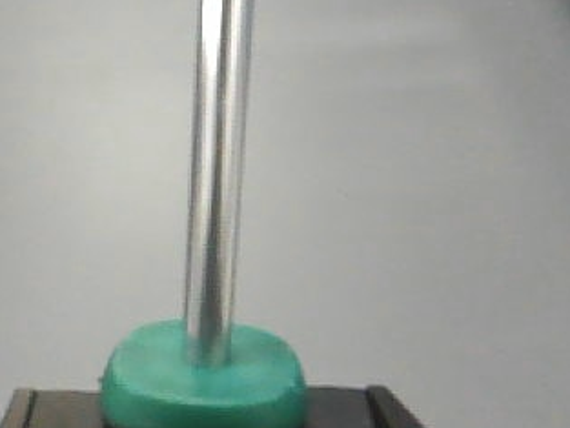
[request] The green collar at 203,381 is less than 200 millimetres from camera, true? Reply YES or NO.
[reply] YES
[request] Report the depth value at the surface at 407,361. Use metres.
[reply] 1.422
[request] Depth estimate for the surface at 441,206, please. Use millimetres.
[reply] 1640
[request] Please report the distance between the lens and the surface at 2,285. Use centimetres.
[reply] 146.2
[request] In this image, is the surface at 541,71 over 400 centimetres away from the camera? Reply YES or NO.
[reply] NO
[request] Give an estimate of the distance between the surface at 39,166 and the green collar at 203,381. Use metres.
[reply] 1.608
